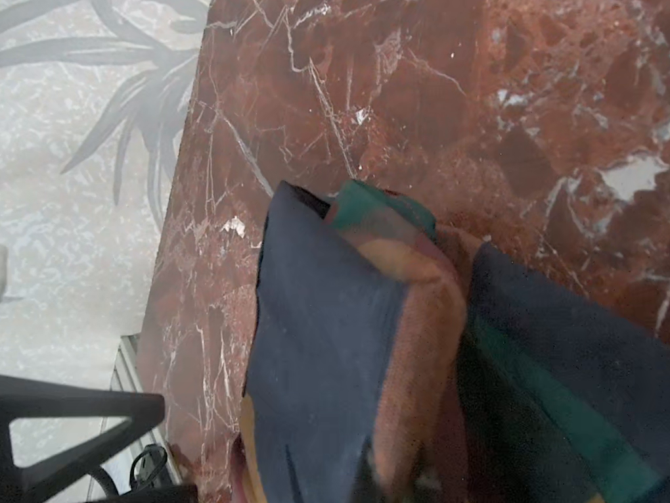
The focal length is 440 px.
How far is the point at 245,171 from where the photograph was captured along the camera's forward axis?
1.383ft

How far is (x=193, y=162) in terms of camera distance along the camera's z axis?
0.543 m

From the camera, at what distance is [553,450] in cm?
14.8

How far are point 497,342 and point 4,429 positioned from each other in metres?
0.208

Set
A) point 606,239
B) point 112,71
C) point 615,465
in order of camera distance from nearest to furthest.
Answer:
point 615,465 → point 606,239 → point 112,71

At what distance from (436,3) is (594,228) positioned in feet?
0.495

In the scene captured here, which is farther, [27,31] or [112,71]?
[112,71]

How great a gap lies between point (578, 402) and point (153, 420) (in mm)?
198

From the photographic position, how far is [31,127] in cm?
58.2

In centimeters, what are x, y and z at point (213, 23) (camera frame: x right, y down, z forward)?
(-14.7, -26.3, 54.2)

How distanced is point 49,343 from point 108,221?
171 mm

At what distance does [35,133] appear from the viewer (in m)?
0.586

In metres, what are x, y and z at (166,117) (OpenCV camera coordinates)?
(-0.237, -0.183, 0.654)

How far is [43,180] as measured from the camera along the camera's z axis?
1.987 feet

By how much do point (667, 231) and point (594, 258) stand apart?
0.088 feet

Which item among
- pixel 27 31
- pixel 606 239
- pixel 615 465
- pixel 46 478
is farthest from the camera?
pixel 27 31

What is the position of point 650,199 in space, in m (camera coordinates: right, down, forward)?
(0.113, -0.017, 0.145)

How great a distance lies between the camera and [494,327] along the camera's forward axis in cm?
17.0

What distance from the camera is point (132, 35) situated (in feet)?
1.974

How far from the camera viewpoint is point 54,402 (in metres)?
0.217

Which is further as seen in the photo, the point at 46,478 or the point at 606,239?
the point at 46,478

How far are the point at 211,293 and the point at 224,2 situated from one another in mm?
315

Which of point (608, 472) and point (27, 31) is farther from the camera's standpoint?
point (27, 31)
